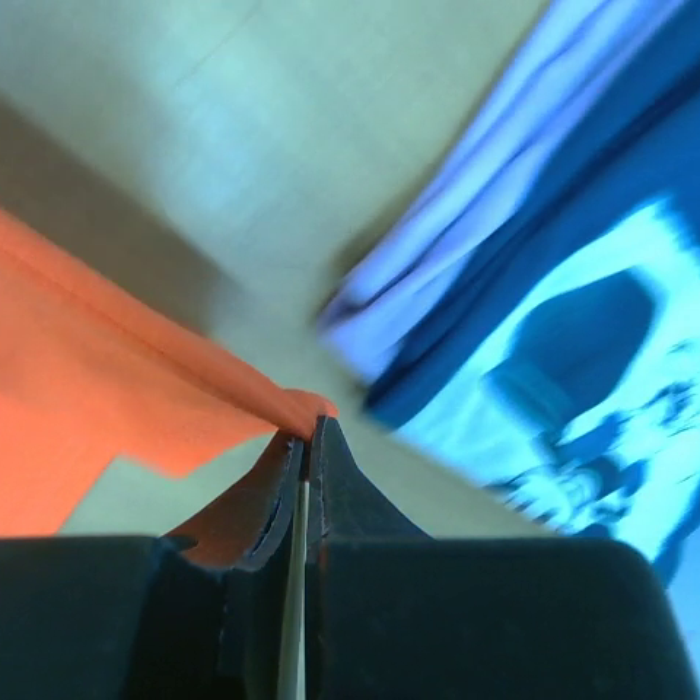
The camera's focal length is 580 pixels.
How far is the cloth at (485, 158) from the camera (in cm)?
21.4
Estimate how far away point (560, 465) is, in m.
0.265
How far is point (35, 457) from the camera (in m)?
0.208
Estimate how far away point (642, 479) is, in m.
0.281
